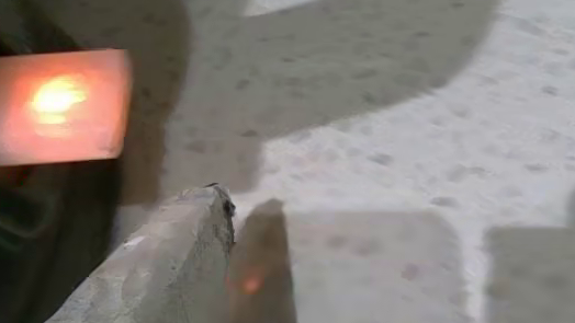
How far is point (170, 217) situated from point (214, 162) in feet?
0.113

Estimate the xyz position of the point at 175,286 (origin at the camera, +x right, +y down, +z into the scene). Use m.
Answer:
(-0.015, 0.017, 0.099)

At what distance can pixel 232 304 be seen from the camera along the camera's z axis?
13.3 centimetres

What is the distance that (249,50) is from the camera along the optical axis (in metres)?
0.155

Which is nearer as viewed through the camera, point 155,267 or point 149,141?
point 155,267

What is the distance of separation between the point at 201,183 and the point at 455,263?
0.053 m

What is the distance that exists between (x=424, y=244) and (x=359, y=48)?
45 millimetres

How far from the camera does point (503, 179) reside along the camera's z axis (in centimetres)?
12.5

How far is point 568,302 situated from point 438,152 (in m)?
0.037

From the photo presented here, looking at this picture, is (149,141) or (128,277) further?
(149,141)

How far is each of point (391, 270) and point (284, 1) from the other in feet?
0.215

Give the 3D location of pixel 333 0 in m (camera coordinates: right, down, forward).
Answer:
(0.010, -0.034, 0.156)

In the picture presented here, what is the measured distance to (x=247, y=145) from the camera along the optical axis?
0.145 m

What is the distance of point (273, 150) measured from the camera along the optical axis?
0.143 metres

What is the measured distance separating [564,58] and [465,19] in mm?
22

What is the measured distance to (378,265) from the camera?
0.126 m

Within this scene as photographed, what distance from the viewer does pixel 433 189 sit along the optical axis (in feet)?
0.421

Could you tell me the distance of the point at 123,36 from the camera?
16.8 centimetres

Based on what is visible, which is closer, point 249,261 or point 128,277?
point 128,277

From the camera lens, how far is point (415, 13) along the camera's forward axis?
0.148m

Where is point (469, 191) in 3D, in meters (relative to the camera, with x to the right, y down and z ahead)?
(0.033, 0.005, 0.126)
